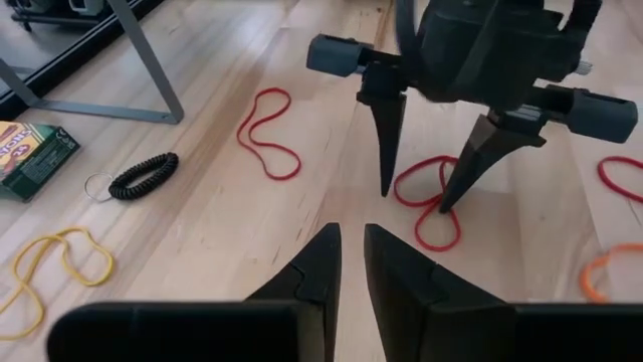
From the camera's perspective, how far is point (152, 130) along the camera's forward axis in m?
0.334

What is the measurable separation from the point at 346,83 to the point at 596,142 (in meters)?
0.227

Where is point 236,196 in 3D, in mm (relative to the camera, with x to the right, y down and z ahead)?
(-71, 10, 266)

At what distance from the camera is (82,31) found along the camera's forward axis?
245.2 cm

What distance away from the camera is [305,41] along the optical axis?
413mm

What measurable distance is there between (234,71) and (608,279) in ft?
1.274

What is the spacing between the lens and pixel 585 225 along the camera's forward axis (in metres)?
0.217

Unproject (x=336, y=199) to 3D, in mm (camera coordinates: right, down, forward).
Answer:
(9, 12, 253)

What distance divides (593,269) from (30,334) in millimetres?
360

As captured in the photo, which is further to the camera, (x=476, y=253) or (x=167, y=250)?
(x=167, y=250)

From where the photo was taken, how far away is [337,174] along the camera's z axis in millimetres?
269

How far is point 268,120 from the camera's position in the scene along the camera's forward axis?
323 mm

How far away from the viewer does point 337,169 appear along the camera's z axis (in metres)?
0.272

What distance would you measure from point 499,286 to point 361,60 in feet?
0.532

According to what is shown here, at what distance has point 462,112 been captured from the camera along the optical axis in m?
0.299

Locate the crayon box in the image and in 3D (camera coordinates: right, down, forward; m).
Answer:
(32, 156), at (-0.259, -0.024, 0.286)

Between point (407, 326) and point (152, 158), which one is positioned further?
point (152, 158)

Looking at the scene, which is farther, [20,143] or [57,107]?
[57,107]
